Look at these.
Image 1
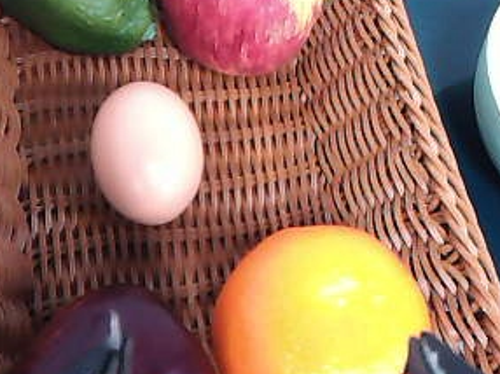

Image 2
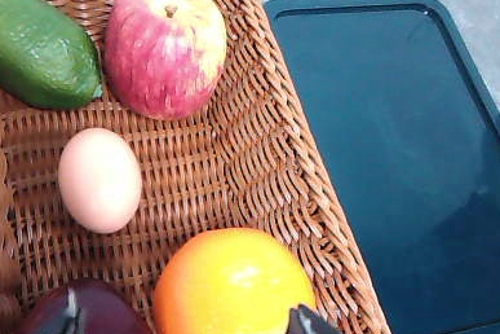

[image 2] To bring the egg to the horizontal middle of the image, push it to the right.
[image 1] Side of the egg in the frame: left.
